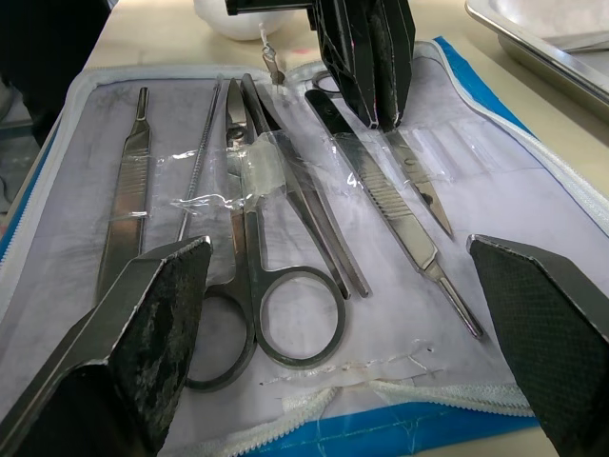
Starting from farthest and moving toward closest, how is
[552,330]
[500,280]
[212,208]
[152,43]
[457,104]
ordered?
1. [152,43]
2. [457,104]
3. [212,208]
4. [500,280]
5. [552,330]

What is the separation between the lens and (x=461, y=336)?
0.271 ft

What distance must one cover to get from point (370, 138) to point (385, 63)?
0.03 meters

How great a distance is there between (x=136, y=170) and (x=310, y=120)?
0.07 meters

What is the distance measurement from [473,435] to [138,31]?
26.0 centimetres

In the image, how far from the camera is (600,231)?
100 mm

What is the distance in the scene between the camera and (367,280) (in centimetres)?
9.6

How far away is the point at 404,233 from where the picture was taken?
10.5 cm

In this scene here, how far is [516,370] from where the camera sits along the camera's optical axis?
0.252 feet

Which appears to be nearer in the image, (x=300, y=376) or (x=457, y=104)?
(x=300, y=376)

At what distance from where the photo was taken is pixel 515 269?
0.08 metres

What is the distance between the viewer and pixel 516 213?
0.11 metres

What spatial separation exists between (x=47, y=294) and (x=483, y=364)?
0.346 ft

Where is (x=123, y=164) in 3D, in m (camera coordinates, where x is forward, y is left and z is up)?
(0.128, 0.062, 0.021)

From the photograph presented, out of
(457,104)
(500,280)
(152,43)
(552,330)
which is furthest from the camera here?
(152,43)

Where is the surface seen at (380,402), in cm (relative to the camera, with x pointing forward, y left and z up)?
(7.6, -1.6, -3.6)

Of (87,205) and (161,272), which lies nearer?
(161,272)

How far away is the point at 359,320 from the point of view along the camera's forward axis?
0.290 feet

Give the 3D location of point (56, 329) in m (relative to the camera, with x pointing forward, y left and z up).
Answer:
(0.086, 0.058, -0.024)

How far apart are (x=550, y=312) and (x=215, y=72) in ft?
0.52

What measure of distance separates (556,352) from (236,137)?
11.2cm

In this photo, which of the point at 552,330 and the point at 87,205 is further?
the point at 87,205

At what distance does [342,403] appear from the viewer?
7.7cm
